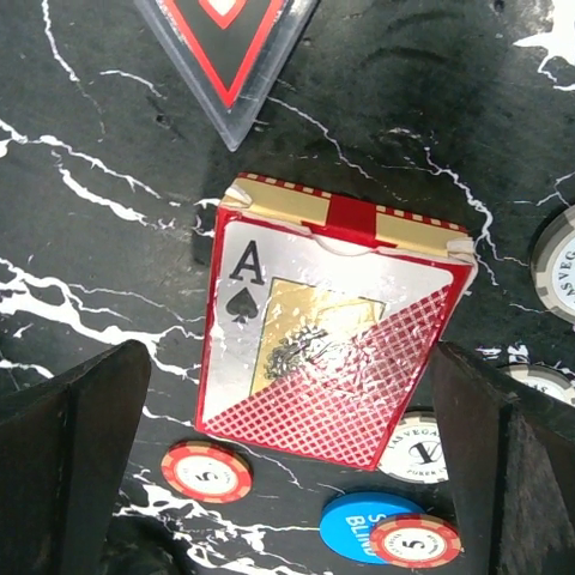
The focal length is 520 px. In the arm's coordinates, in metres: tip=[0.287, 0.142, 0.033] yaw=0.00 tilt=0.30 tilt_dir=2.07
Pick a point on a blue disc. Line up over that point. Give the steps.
Blue disc: at (349, 518)
Going straight down, the gripper lands at: (287, 348)
Gap right in the picture ≈ 0.022 m
Gap up in the picture ≈ -0.110 m
Picture right, in the arm's axes = (cos(yaw), sin(yaw)) = (cos(0.00), sin(0.00)) = (1.000, 0.000)
Picture up, in the arm's axes = (-sin(yaw), cos(yaw)) = (0.000, 1.000)
Move = gap right * picture right + gap up * picture up = 0.022 * (1.000, 0.000) + (-0.110) * (0.000, 1.000) = (0.022, -0.110) m
Goal = tip + move = (0.287, 0.142) + (0.022, -0.110) = (0.309, 0.032) m
Length of the move = sqrt(0.022^2 + (-0.110)^2) = 0.112 m
Lined up to begin with (within 0.02 m)? 0.112 >= 0.02, so no
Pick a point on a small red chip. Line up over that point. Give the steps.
Small red chip: at (209, 473)
Going straight down, the gripper lands at: (287, 348)
Gap right in the picture ≈ -0.039 m
Gap up in the picture ≈ -0.091 m
Picture right, in the arm's axes = (cos(yaw), sin(yaw)) = (cos(0.00), sin(0.00)) = (1.000, 0.000)
Picture up, in the arm's axes = (-sin(yaw), cos(yaw)) = (0.000, 1.000)
Move = gap right * picture right + gap up * picture up = -0.039 * (1.000, 0.000) + (-0.091) * (0.000, 1.000) = (-0.039, -0.091) m
Goal = tip + move = (0.287, 0.142) + (-0.039, -0.091) = (0.248, 0.051) m
Length of the move = sqrt((-0.039)^2 + (-0.091)^2) = 0.099 m
Lined up to begin with (within 0.02 m)? 0.099 >= 0.02, so no
